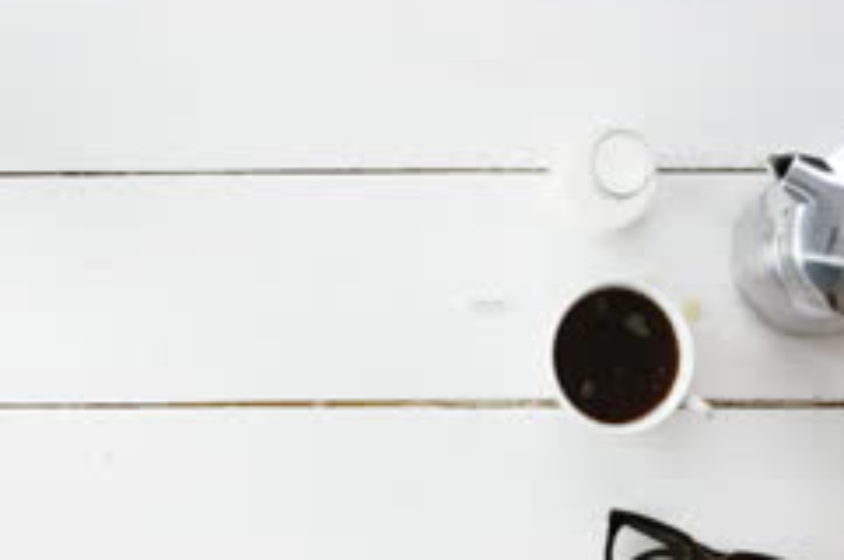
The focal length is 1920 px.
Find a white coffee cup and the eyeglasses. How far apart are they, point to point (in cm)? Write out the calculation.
White coffee cup: at (681, 369), depth ~ 122.6 cm
Eyeglasses: at (681, 558), depth ~ 126.8 cm
Offset across the image ~ 12.4 cm
Depth offset = 126.8 - 122.6 = 4.2 cm
Distance = sqrt(offset across the image**2 + depth offset**2) = sqrt(12.4**2 + 4.2**2) = 13.1 cm
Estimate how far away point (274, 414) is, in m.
1.289
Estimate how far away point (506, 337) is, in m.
1.285
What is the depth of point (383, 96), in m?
1.282
